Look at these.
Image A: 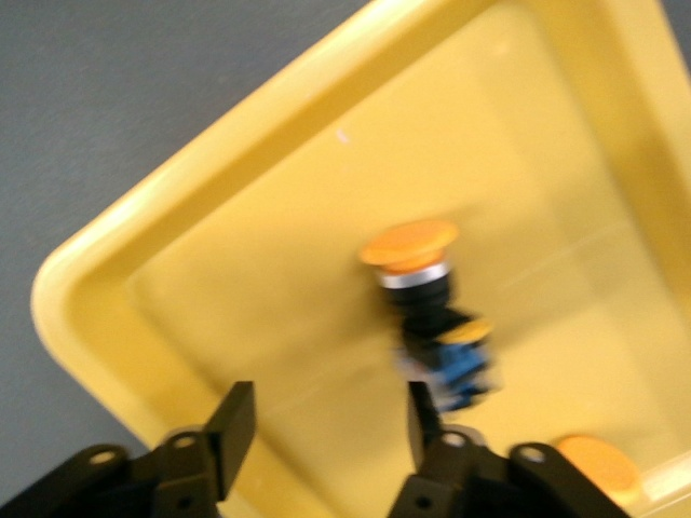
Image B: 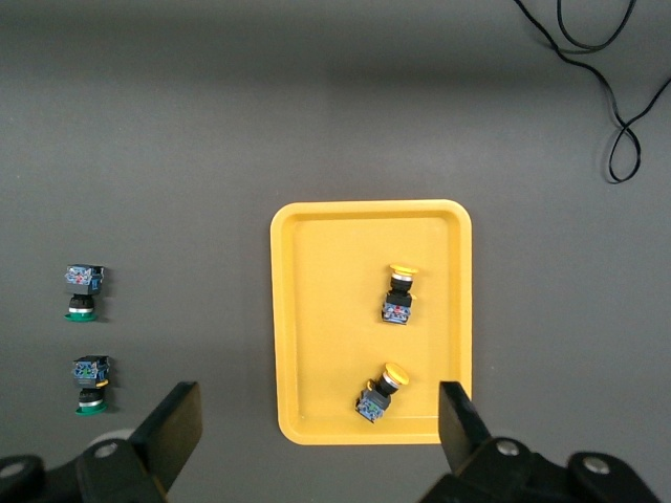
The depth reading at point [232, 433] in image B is 59.4 cm.
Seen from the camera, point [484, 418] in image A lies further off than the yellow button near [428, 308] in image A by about 4.7 cm.
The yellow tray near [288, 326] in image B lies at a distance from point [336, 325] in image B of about 6.7 cm.
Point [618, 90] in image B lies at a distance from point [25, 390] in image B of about 94.3 cm.
